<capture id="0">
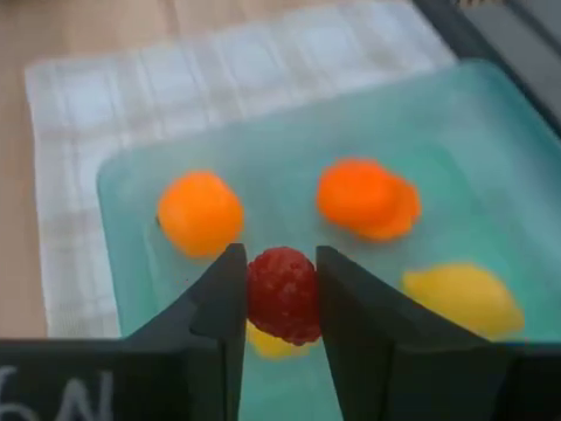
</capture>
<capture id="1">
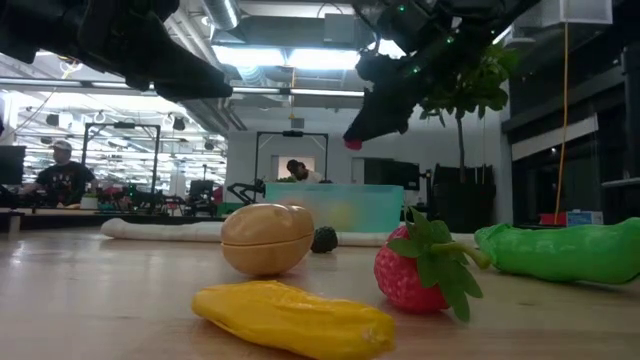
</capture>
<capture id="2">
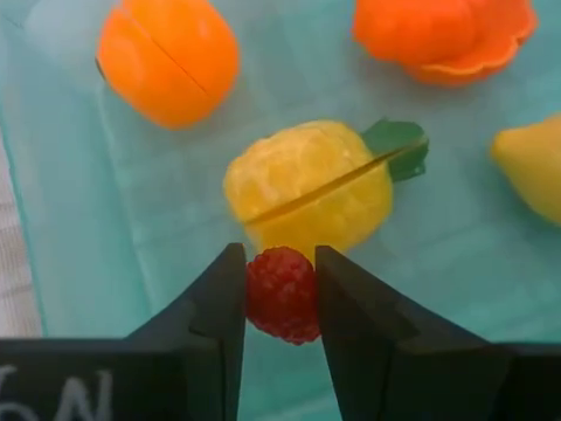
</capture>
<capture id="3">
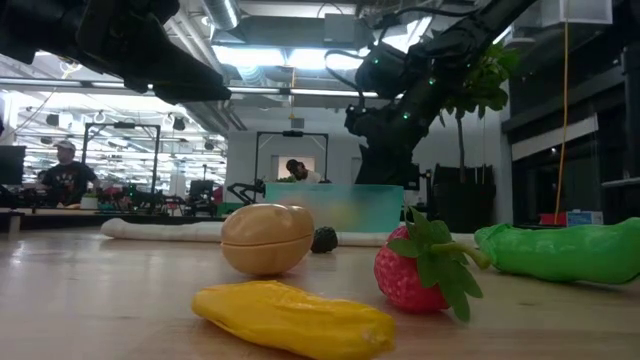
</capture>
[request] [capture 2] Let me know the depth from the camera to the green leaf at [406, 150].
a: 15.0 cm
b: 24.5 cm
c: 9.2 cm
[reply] a
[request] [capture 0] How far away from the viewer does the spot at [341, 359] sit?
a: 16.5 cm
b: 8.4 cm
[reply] b
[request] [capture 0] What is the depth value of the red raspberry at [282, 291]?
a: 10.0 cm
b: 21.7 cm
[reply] a
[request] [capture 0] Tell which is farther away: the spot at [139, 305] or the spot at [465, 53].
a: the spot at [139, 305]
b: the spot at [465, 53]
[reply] b
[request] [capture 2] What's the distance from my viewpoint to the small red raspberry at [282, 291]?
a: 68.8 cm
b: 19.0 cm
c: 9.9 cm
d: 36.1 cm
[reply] c
